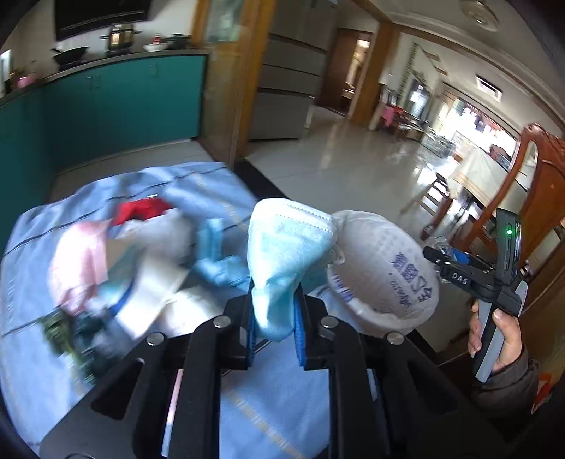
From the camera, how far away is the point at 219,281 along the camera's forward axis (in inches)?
9.54

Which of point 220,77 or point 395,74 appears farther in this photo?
point 395,74

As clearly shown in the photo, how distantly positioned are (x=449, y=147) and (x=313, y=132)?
427.6cm

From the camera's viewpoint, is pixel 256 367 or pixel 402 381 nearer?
pixel 402 381

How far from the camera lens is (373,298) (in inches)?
19.20

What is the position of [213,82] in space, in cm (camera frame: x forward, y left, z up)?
(124.7, 42.2, 102.4)

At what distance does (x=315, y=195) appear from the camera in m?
1.405

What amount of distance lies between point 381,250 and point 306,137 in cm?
207.6

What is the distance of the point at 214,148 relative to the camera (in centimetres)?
147.8

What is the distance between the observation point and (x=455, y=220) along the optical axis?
1.743m

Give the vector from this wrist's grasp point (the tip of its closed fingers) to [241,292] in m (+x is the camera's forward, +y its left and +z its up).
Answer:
(0.127, 0.039, -0.046)

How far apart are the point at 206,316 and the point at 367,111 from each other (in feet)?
14.754

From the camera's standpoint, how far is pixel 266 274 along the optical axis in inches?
3.66

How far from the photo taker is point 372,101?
3.368 meters

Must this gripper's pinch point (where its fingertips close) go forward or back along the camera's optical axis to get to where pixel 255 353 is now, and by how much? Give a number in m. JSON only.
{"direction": "forward", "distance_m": 0.073}

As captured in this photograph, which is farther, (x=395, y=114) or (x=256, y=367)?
(x=395, y=114)

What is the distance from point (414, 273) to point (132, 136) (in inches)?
72.40

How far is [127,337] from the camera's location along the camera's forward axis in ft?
0.576

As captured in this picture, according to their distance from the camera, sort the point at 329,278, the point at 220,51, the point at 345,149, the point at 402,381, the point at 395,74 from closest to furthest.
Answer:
the point at 402,381, the point at 329,278, the point at 220,51, the point at 345,149, the point at 395,74

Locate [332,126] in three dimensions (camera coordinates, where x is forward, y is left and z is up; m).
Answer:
(2.999, -0.912, 1.539)

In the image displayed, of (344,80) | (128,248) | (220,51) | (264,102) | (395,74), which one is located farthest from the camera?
(344,80)

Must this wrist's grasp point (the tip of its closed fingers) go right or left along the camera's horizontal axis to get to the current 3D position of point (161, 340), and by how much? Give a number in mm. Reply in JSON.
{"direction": "left", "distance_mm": 40}

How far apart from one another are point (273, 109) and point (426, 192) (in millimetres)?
1417

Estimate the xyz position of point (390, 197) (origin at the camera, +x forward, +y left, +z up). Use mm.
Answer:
(1659, -1007, 253)

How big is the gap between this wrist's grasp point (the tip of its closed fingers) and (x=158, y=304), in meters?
0.130

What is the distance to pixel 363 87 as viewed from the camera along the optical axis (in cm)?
334.5

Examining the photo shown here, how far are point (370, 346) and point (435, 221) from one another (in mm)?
1584
